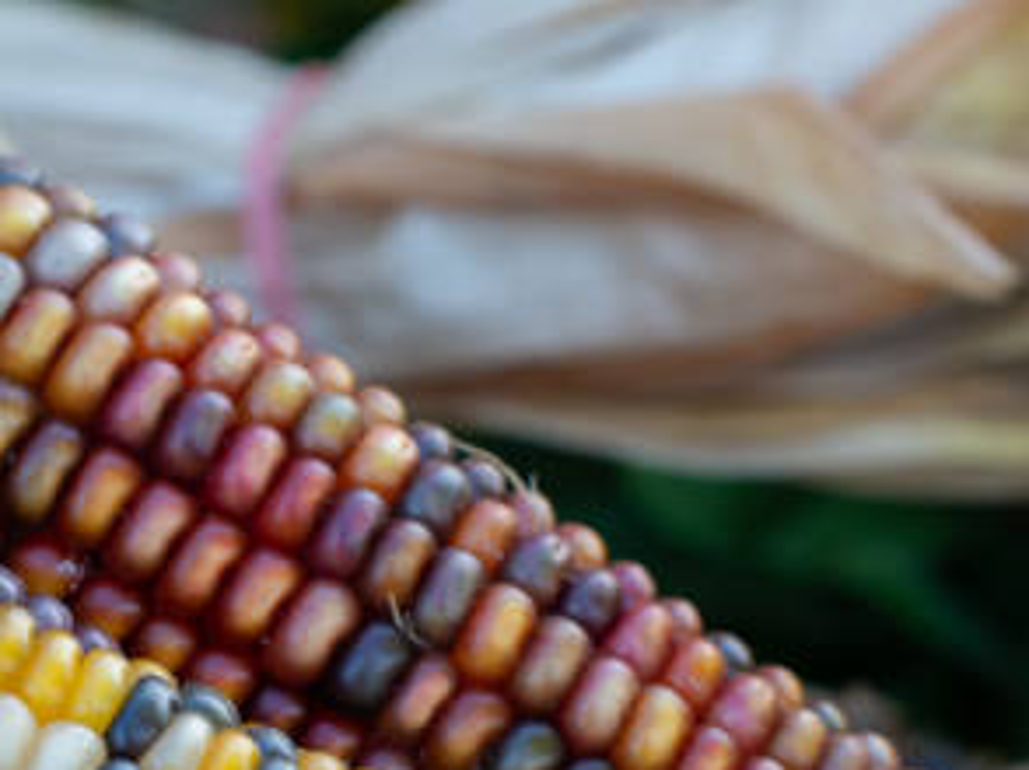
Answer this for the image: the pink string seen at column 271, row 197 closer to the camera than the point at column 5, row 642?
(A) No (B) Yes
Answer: (A)
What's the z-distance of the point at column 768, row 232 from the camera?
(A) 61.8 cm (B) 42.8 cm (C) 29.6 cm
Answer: (B)
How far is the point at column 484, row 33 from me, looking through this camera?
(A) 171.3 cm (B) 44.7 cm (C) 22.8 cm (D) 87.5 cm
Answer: (B)
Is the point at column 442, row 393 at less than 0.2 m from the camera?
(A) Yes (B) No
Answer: (B)
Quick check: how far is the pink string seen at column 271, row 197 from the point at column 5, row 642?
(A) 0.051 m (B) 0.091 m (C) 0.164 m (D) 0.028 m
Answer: (C)
